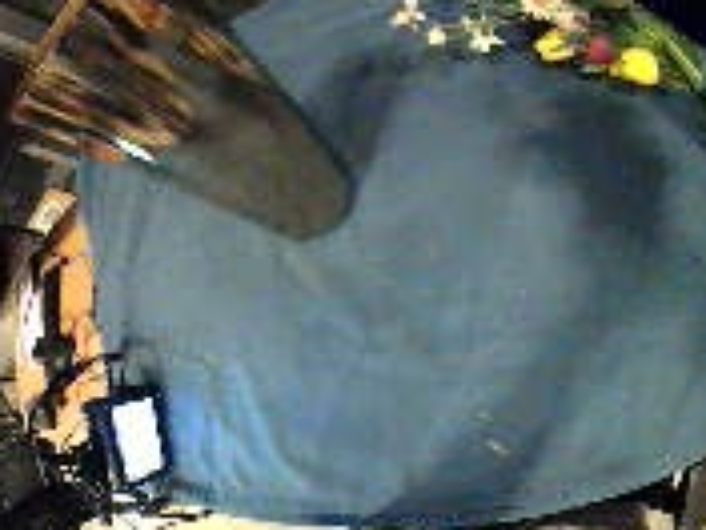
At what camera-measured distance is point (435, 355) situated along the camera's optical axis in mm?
270

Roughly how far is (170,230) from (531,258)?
0.444 metres

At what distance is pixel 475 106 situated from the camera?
29.9cm

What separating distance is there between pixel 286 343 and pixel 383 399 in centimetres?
11.9

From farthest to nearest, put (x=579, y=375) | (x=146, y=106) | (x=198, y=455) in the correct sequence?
(x=198, y=455), (x=579, y=375), (x=146, y=106)

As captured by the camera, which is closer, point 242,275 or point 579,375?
point 579,375

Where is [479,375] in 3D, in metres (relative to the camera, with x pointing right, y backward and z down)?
(0.113, -0.253, 0.093)

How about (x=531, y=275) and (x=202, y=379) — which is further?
(x=202, y=379)

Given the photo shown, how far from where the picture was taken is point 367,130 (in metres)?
0.335

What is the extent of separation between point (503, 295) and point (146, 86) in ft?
0.942

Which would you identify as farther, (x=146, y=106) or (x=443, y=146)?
(x=443, y=146)

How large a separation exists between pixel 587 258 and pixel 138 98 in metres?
0.332

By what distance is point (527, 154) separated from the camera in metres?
0.273

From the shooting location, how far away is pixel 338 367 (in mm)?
299

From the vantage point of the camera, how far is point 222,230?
376 mm

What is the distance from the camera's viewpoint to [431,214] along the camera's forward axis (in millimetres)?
295

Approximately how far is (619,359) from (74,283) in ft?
3.384

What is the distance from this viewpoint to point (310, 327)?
316mm

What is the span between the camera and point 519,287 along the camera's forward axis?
25.6 cm

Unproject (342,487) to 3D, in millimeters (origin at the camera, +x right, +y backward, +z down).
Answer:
(-8, -272, 230)

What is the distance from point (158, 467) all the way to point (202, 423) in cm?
11.5

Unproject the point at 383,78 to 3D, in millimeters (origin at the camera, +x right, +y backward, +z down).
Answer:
(36, -340, -218)

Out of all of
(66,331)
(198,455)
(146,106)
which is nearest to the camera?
(146,106)
